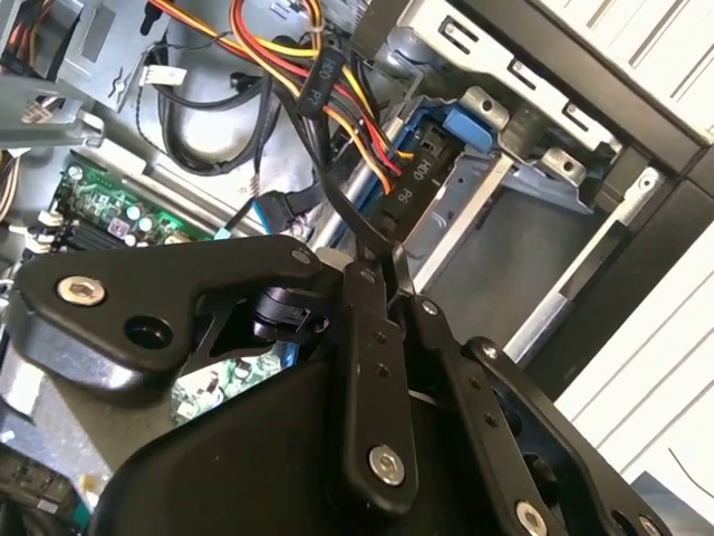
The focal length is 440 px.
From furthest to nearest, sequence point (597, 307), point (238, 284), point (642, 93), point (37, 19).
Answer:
1. point (37, 19)
2. point (597, 307)
3. point (642, 93)
4. point (238, 284)

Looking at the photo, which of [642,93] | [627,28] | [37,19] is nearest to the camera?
[642,93]

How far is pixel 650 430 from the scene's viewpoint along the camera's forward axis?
1.295 ft

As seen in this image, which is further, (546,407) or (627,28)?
(627,28)

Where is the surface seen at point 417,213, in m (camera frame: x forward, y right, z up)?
(0.163, 0.023, 0.020)

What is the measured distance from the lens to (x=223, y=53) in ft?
0.92

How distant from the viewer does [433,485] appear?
0.07m

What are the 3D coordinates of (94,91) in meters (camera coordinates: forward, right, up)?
(0.232, -0.139, 0.094)

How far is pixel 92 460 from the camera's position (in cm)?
6.1

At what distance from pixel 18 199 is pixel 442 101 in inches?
11.79

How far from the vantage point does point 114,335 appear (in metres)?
0.06

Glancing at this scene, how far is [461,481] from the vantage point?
0.240 feet

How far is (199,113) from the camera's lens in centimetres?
29.0

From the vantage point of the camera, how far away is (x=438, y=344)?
0.11 metres

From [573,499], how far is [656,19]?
334mm

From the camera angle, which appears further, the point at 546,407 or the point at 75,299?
the point at 546,407

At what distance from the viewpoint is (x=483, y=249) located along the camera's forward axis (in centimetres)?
27.3

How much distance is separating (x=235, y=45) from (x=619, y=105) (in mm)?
182

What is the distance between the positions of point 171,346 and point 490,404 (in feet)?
0.20

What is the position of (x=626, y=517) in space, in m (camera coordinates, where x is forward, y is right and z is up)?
(0.079, 0.049, -0.045)

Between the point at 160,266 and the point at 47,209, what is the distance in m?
0.28

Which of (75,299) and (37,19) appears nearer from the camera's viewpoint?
(75,299)

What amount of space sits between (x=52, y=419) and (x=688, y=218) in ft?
0.59
